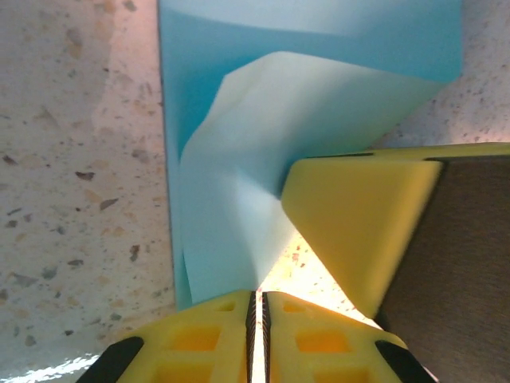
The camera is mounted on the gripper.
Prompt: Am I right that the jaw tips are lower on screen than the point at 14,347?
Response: No.

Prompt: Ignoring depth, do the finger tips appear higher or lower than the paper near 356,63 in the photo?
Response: Lower.

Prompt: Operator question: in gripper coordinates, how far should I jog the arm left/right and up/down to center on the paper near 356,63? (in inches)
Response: Right 1.1 in, then up 2.6 in.

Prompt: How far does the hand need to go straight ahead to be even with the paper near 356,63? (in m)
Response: 0.032 m.

